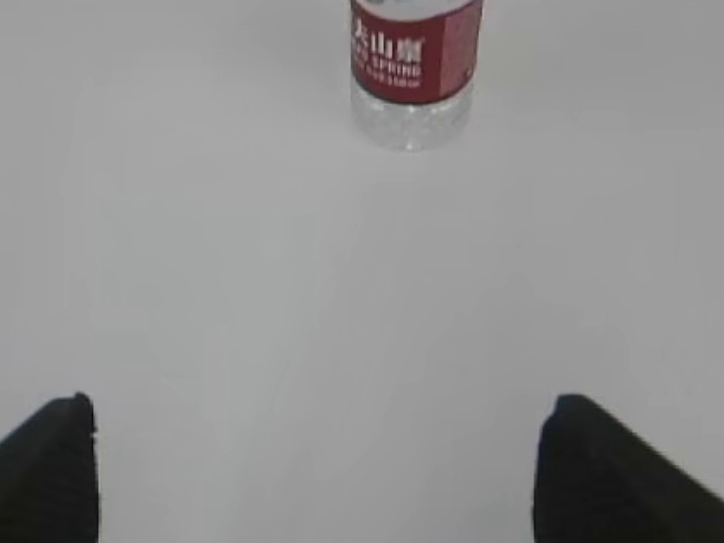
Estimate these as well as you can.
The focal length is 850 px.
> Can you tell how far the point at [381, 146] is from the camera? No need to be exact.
approx. 438 mm
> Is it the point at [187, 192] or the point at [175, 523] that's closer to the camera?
the point at [175, 523]
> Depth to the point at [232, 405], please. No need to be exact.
approx. 359 mm
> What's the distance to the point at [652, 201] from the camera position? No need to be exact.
approx. 416 mm
